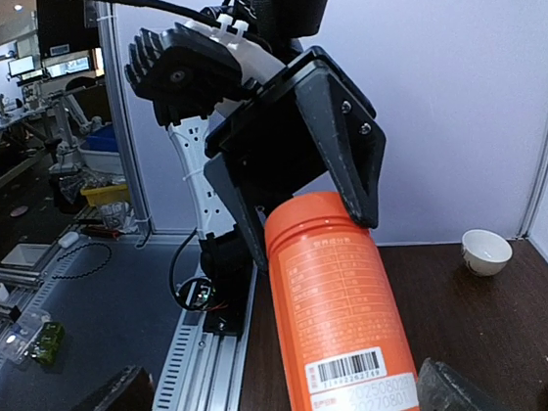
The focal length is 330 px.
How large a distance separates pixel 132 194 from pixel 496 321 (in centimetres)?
82.7

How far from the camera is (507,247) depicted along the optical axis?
58.4 centimetres

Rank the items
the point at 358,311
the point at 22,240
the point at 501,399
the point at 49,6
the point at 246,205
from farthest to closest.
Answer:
1. the point at 22,240
2. the point at 49,6
3. the point at 501,399
4. the point at 246,205
5. the point at 358,311

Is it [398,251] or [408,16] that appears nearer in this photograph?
[408,16]

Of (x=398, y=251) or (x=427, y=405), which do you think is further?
(x=398, y=251)

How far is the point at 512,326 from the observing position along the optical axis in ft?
1.56

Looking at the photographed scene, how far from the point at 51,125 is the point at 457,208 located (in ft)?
14.11

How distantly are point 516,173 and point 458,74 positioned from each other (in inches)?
12.24

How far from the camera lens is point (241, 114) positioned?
19.2 cm

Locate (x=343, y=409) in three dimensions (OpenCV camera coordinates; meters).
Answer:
(0.022, 0.065, 0.091)

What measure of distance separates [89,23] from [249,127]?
2.441 feet

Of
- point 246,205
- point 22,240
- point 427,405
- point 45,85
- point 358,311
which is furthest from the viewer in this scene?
point 45,85

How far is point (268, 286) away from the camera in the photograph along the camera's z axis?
63.3cm

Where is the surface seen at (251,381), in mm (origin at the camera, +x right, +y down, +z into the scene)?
(-34, 262, 448)

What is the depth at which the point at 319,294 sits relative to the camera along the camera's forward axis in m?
0.12

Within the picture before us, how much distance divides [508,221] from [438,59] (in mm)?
487

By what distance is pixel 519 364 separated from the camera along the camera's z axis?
15.89 inches

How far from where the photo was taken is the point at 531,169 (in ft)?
2.22

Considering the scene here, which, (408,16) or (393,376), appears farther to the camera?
(408,16)

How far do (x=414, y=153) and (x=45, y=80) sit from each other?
4.04m

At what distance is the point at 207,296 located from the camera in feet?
2.00

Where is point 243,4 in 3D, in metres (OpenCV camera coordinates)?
(-0.025, -0.158, 0.228)

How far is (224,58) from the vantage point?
147mm
